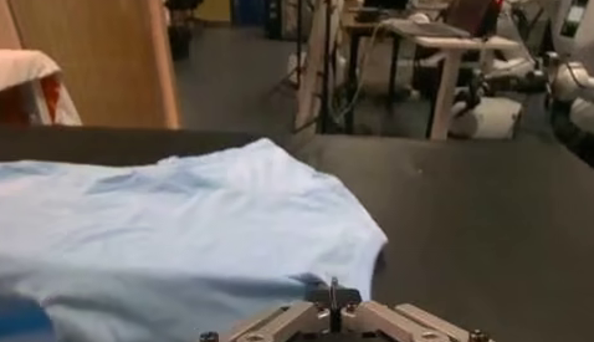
For pixel column 136, row 134 and pixel column 201, row 182, whose distance to the camera is larger? Tell me briefly.
Pixel column 136, row 134 is deeper.

Pixel column 47, row 1 is how far from the camera? (in metres) Tell me briefly.
Close to 1.740 meters.

If you measured straight from pixel column 47, row 95 to pixel column 452, row 249 with a ruler, what would you get? (in metres) Tell me briefly.
Just about 1.286 meters.

